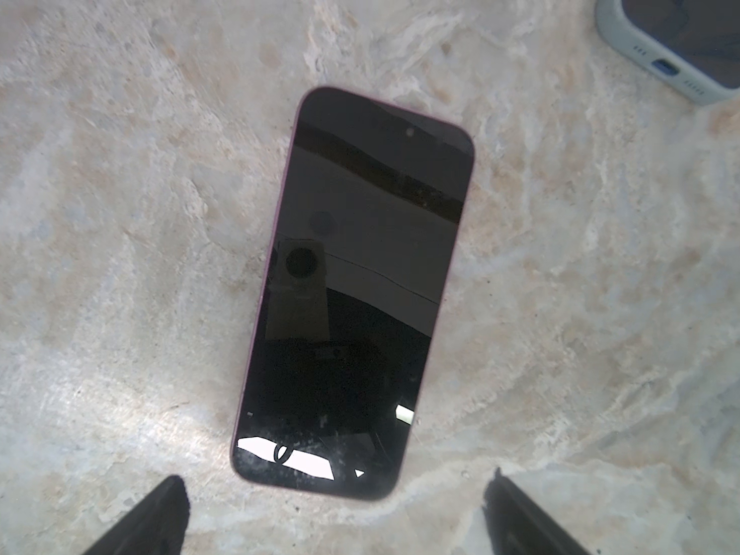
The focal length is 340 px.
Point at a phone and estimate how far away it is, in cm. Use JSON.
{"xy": [380, 164], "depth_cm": 13.4}
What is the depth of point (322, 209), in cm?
13.4
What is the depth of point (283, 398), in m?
0.138
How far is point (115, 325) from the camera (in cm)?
13.2
